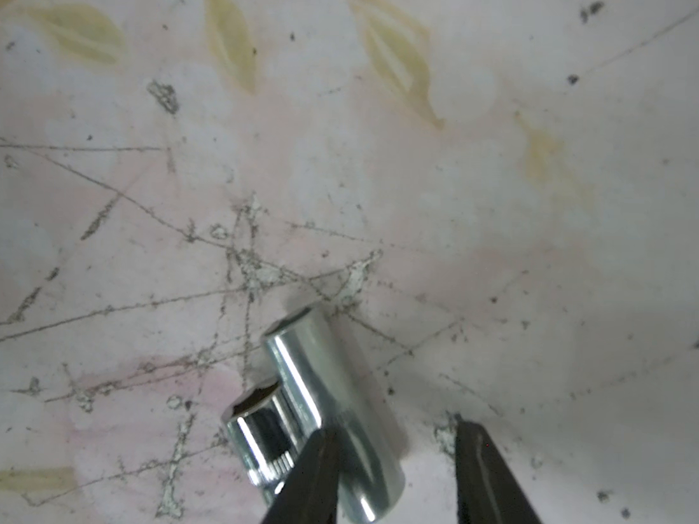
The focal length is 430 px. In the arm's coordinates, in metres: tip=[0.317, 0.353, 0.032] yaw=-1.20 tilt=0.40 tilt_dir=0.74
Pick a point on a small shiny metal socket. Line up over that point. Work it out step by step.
Small shiny metal socket: at (304, 348)
Where the gripper would land: (406, 407)
Error right in the picture: about -0.022 m
Error up in the picture: about 0.019 m
Picture right, in the arm's axes = (cos(yaw), sin(yaw)) = (cos(-1.20), sin(-1.20)) = (0.362, -0.932)
Picture up, in the arm's axes = (-sin(yaw), cos(yaw)) = (0.932, 0.362)
Move = error right * picture right + error up * picture up = -0.022 * (0.362, -0.932) + 0.019 * (0.932, 0.362) = (0.010, 0.027) m
Target = tip + move = (0.317, 0.353) + (0.010, 0.027) = (0.327, 0.380) m
Length of the move = sqrt(0.010^2 + 0.027^2) = 0.029 m
Lined up before the move (within 0.02 m)? 0.029 >= 0.02, so no
